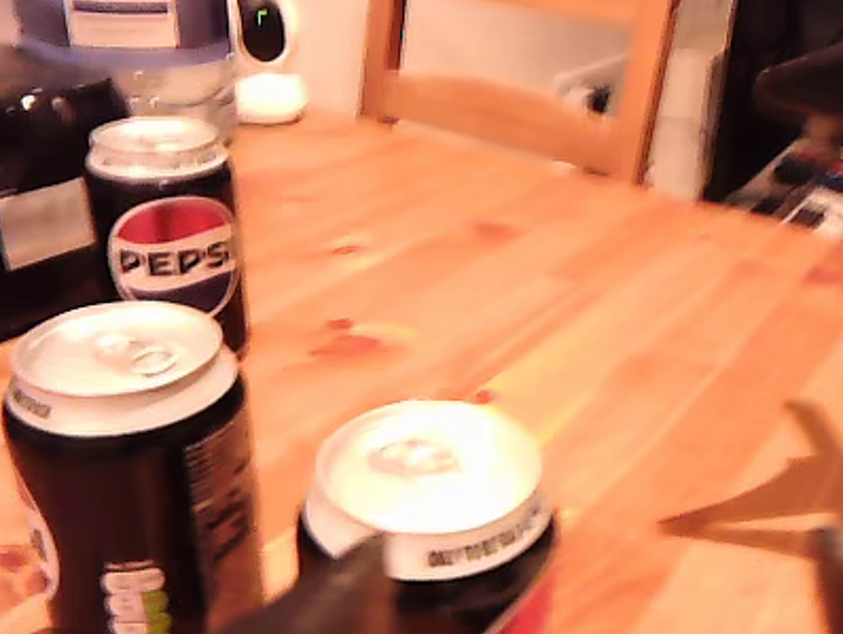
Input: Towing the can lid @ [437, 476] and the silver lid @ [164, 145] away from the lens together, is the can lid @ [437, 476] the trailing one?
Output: yes
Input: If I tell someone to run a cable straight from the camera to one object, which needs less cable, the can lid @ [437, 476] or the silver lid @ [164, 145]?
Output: the can lid
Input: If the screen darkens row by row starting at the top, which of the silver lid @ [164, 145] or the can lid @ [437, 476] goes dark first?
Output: the silver lid
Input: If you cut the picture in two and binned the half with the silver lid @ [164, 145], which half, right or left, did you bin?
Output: left
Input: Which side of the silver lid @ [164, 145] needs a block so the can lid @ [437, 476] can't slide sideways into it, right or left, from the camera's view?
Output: right
